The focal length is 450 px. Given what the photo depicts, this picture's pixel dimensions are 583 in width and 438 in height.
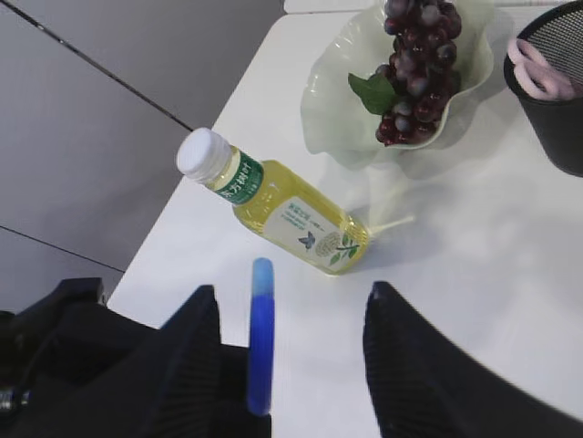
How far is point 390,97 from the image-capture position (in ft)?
1.508

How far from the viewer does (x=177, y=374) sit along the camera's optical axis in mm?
81

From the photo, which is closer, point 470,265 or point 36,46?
point 470,265

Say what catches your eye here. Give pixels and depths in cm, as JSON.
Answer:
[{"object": "pen holder", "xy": [550, 87], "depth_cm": 30.6}]

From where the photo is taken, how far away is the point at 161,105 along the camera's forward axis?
43.02 inches

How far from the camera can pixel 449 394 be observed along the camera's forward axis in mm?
70

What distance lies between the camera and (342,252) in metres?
0.436

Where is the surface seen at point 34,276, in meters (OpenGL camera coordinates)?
(-0.631, -0.183, -1.096)

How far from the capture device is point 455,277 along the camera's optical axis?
15.03 inches

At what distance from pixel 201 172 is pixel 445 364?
0.283m

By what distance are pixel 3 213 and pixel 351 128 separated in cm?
86.5

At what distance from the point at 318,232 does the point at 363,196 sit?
0.330ft

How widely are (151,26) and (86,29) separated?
0.141 metres

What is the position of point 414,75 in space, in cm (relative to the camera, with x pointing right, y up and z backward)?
(11.1, 11.6, -41.3)

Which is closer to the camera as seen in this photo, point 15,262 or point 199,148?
point 199,148

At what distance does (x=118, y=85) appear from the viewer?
1.022 meters

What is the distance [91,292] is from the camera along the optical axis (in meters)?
0.198

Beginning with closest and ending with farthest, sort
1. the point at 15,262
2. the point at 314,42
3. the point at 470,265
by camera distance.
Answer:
1. the point at 470,265
2. the point at 314,42
3. the point at 15,262
